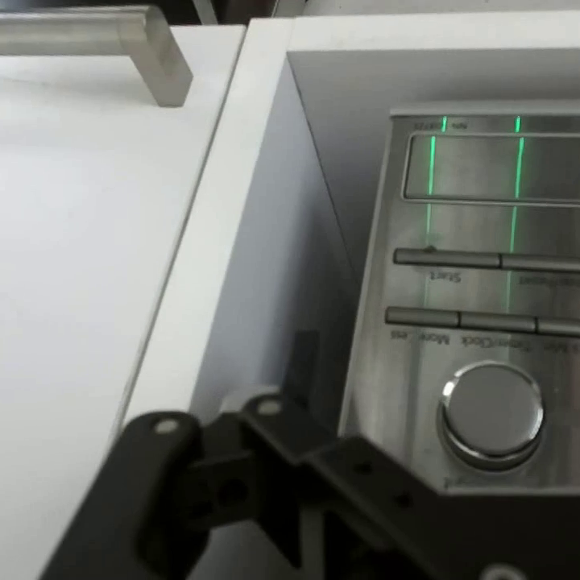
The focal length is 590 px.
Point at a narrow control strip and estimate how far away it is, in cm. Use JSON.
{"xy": [412, 256], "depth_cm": 20.1}
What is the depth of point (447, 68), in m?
0.232
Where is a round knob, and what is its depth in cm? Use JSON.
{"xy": [491, 403], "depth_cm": 16.0}
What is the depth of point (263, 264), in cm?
22.8
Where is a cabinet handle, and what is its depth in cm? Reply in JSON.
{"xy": [105, 31], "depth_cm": 20.7}
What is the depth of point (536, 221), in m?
0.200
